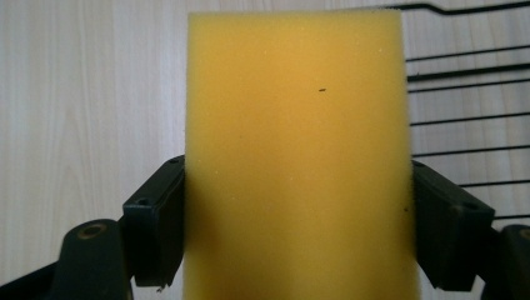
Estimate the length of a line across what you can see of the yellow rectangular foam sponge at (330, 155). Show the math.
Real size ≈ 6.6 cm
Edges: (186, 155), (409, 155)
Size in the image = 409 − 186 = 223 px
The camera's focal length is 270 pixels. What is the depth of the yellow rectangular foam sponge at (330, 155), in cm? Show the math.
Depth = focal length × real size / size in the image = 270 × 6.6 / 223 = 8.0 cm
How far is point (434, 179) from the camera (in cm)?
7.7
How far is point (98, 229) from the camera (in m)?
0.063
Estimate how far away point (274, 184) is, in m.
0.078
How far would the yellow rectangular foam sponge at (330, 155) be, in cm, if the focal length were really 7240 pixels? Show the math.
Depth = focal length × real size / size in the image = 7240 × 6.6 / 223 = 214.3 cm
